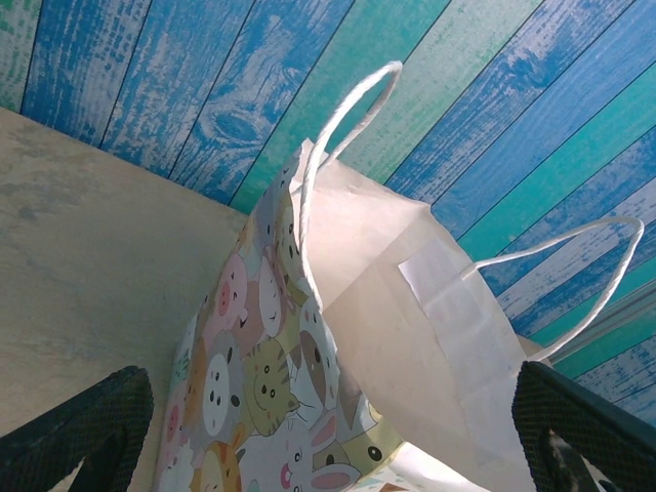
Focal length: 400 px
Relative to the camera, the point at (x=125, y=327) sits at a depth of 38.9 cm.
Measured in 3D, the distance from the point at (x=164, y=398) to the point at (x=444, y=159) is 48.9 cm.
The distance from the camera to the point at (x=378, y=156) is 59.6 cm.
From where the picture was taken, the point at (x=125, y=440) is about 8.5 cm away.
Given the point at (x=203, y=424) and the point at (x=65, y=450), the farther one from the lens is the point at (x=203, y=424).
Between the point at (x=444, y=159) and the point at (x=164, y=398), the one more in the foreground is the point at (x=164, y=398).
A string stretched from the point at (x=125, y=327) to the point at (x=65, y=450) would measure 36.1 cm.
